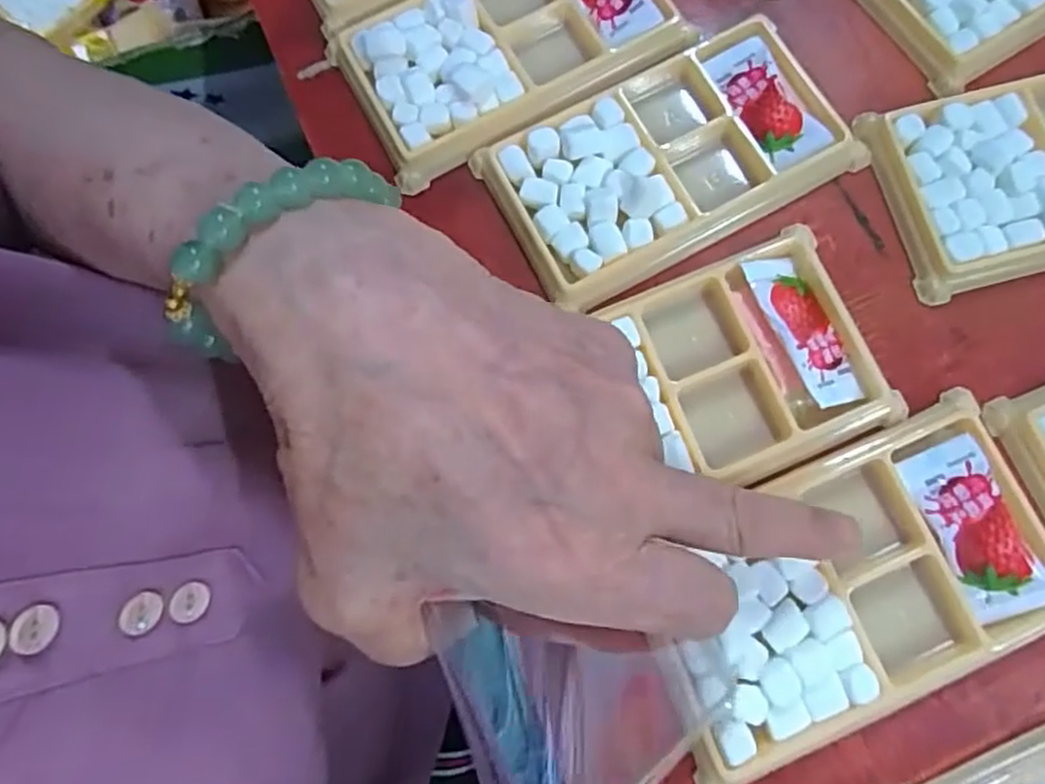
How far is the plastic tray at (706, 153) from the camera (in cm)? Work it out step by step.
Edges: (517, 240), (815, 85)
Physical size ≈ 13.1 cm
Size in pixels = √((815 − 517)² + (240 − 85)²) = 336 px
Focal length ≈ 730 px
Distance = focal length × physical size ÷ size in pixels = 730 × 13.1 ÷ 336 = 28.5 cm
